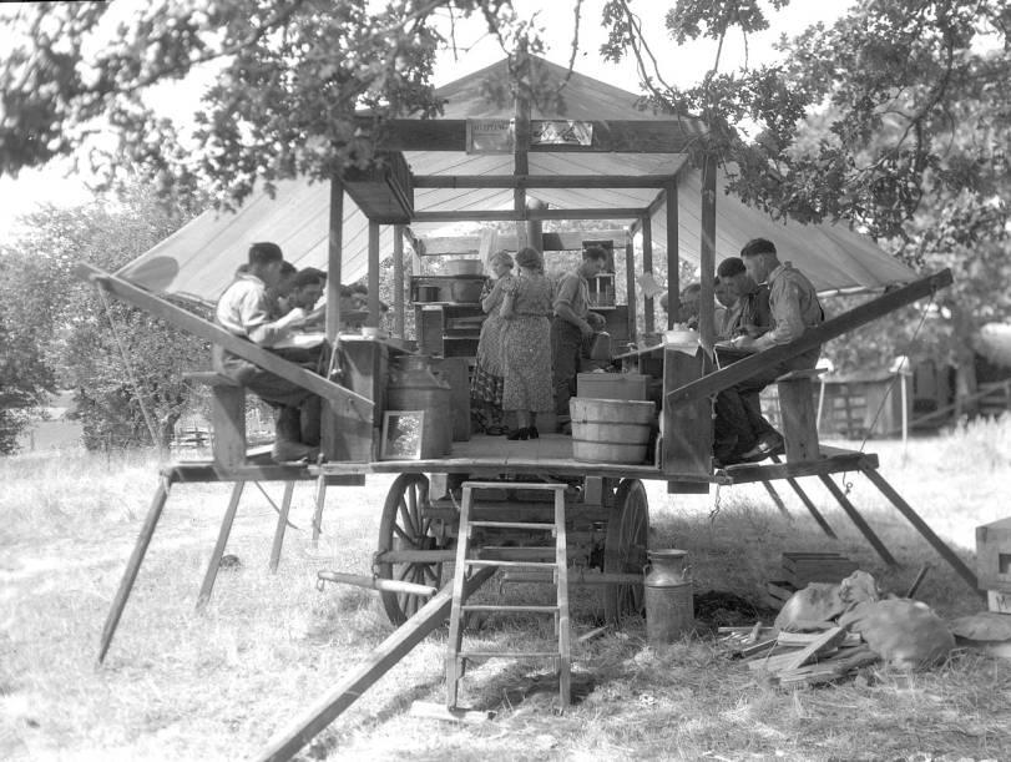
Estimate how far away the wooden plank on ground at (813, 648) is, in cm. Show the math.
Edge pixels: (783, 668), (847, 629)
Actual span ~ 37.5 cm
Span in the image = sqrt((847 - 783)**2 + (668 - 629)**2) = 75 px
Focal length ~ 990 px
Depth = focal length * actual span / span in the image = 990 * 37.5 / 75 = 495.0 cm
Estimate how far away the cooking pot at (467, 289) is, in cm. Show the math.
Edge pixels: (450, 286), (483, 286)
Actual span ~ 31.5 cm
Span in the image = 483 - 450 = 33 px
Depth = focal length * actual span / span in the image = 990 * 31.5 / 33 = 945.0 cm
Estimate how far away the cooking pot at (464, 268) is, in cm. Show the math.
Edge pixels: (444, 268), (483, 267)
Actual span ~ 36.9 cm
Span in the image = sqrt((483 - 444)**2 + (268 - 267)**2) = 39 px
Depth = focal length * actual span / span in the image = 990 * 36.9 / 39 = 936.7 cm
